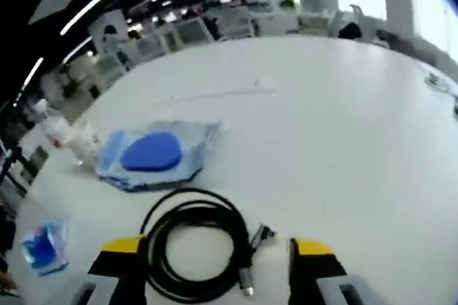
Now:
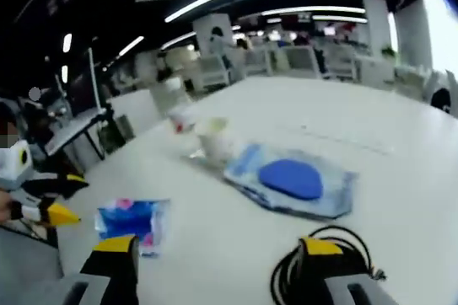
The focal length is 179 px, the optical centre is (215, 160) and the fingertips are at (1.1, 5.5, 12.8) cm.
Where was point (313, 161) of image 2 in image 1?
[171, 127]
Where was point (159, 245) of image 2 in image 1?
[64, 256]
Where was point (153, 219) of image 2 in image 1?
[50, 236]
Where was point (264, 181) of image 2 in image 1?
[126, 165]
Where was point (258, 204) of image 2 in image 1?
[123, 189]
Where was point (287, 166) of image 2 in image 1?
[146, 142]
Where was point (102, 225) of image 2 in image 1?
[29, 256]
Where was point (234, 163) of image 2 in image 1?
[101, 157]
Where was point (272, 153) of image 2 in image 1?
[134, 135]
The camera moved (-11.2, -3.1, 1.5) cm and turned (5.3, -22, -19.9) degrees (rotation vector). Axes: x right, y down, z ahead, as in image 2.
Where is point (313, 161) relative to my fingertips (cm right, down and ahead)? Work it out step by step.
Match in image 1: (171, 127)
Lens distortion: too large to triangulate
Depth: about 27.4 cm
Right of the camera: about 16.8 cm
Down from the camera: about 0.1 cm
From the fingertips = (right, down, depth) - fingertips = (16.8, 0.1, 27.4) - (1.1, 5.5, 12.8) = (15.7, -5.4, 14.6) cm
Between the fingers? no
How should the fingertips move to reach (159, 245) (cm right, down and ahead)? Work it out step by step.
Match in image 1: (64, 256)
Lens distortion: large, but it has little effect on this depth
Corrected for the turn = (64, 256) rotated by (-5.3, 22, 19.9) degrees = (132, 217)
Parallax in y = 217 - 245 = -28 px
Pixels from centre = 217 - 160 = 57 px
Depth = (focal length * move down - pixels from centre * move ahead) / parallax = (179 * (-3.1) - 57 * 1.5) / (-28) = (-554.9 - 85.5) / (-28) = -640.4 / (-28) = 22.9 cm
Right of the camera: about -8.0 cm
Down from the camera: about 12.3 cm
From the fingertips = (right, down, depth) - fingertips = (-8.0, 12.3, 22.9) - (1.1, 5.5, 12.8) = (-9.1, 6.8, 10.1) cm
Between the fingers? no
